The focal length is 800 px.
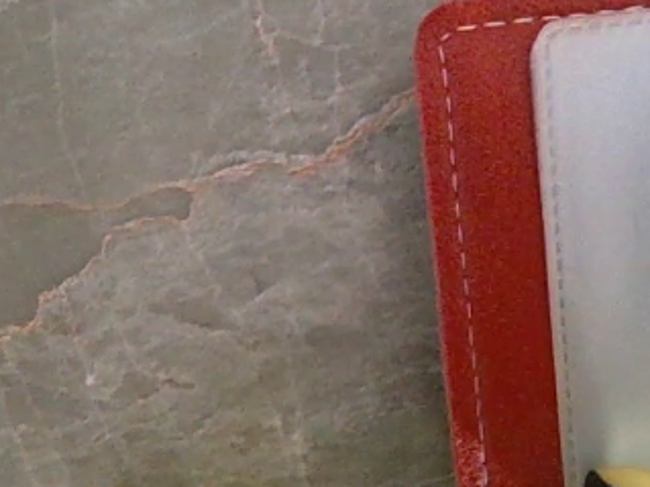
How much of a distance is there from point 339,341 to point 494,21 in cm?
4.3

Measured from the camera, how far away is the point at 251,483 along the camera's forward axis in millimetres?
104

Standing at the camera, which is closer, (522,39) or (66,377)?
(522,39)

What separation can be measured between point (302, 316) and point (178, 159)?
25 mm

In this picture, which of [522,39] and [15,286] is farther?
[15,286]

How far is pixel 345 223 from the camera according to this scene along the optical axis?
0.326 ft

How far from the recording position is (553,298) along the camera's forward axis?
9.0 centimetres

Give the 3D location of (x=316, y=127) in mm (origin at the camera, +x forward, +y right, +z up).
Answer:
(99, -1, 14)

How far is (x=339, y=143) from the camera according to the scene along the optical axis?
0.098 meters

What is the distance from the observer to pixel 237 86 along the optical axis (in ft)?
0.327

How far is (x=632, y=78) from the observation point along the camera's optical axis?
84 mm

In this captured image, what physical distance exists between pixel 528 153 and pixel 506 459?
0.036 m

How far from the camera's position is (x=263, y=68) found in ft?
0.325

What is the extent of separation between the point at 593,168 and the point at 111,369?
6.5 centimetres

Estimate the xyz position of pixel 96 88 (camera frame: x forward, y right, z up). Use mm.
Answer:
(103, -29, 20)

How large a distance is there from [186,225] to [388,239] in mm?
26

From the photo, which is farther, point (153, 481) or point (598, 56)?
point (153, 481)

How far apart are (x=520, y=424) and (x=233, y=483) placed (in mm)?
38

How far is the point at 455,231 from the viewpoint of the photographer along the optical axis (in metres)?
0.092

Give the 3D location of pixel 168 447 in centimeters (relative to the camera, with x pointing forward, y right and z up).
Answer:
(10.6, -2.0, -2.6)

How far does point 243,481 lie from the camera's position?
10.5 centimetres
